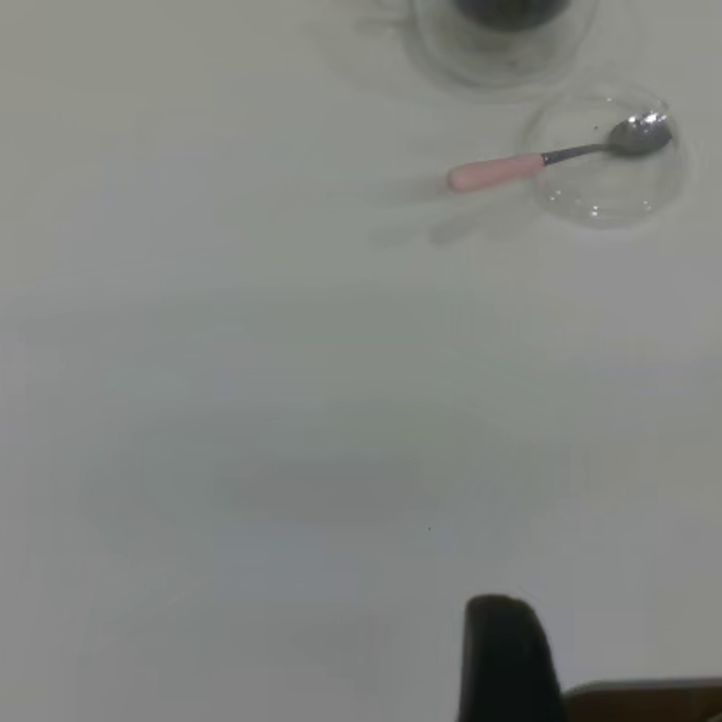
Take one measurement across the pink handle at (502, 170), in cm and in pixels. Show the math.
Actual size ≈ 5.4 cm
Endpoints: (448, 181), (543, 162)
Size in pixels = √((543 - 448)² + (181 - 162)²) = 97 px
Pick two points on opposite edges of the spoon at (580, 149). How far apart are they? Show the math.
Actual size ≈ 12.8 cm
Endpoints: (448, 183), (668, 128)
Size in pixels = √((668 - 448)² + (183 - 128)²) = 227 px
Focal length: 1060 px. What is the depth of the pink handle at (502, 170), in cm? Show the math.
Depth = focal length × actual size / size in pixels = 1060 × 5.4 / 97 = 59.0 cm
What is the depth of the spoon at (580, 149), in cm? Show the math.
Depth = focal length × actual size / size in pixels = 1060 × 12.8 / 227 = 59.8 cm
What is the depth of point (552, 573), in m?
0.483
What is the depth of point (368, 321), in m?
0.539
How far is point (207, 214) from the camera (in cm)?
56.7
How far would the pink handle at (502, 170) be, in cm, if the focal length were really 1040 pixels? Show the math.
Depth = focal length × actual size / size in pixels = 1040 × 5.4 / 97 = 57.9 cm
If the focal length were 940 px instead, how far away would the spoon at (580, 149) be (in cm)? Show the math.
Depth = focal length × actual size / size in pixels = 940 × 12.8 / 227 = 53.0 cm
